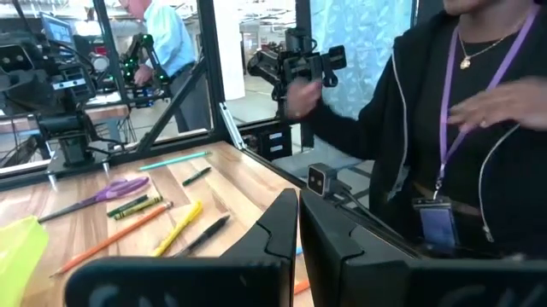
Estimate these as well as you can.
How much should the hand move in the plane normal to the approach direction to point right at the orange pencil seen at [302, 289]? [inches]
right by 0.7, down by 7.1
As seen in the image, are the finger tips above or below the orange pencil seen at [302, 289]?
above
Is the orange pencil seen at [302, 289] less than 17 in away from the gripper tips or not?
yes
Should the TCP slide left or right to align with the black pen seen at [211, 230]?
left
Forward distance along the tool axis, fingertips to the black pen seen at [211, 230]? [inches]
9.5
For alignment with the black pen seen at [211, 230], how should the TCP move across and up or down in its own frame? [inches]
left by 4.1, down by 7.2
